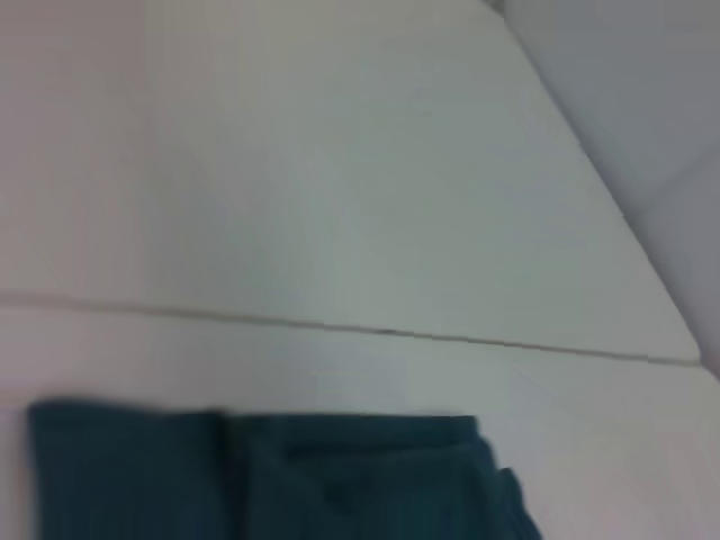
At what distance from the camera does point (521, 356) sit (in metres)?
0.525

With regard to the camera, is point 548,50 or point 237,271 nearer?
point 237,271

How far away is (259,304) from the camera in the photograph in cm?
39.3

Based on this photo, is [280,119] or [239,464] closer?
[239,464]

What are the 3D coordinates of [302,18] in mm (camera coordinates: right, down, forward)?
(-46, -234, 629)

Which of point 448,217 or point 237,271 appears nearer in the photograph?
point 237,271

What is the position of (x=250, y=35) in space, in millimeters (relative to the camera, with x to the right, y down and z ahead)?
(-83, -194, 559)

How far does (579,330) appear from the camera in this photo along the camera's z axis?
605mm

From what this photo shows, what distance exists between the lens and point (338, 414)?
14.93 inches

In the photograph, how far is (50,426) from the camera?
282 mm

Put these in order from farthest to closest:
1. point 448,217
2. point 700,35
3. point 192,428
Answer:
point 700,35 > point 448,217 > point 192,428

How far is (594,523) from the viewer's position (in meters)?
0.464

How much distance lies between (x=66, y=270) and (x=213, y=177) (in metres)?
0.127

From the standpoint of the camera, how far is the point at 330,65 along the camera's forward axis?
0.608 meters

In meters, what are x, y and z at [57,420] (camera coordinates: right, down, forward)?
(-0.122, 0.060, 0.286)

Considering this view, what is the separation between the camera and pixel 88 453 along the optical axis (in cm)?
28.2

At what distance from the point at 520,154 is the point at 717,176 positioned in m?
0.218

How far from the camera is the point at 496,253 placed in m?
0.593

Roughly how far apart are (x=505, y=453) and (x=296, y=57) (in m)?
0.359

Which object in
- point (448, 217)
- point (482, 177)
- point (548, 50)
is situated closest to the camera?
point (448, 217)

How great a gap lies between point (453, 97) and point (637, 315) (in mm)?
293

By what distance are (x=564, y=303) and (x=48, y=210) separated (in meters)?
0.438

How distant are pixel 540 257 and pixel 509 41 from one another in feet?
1.409
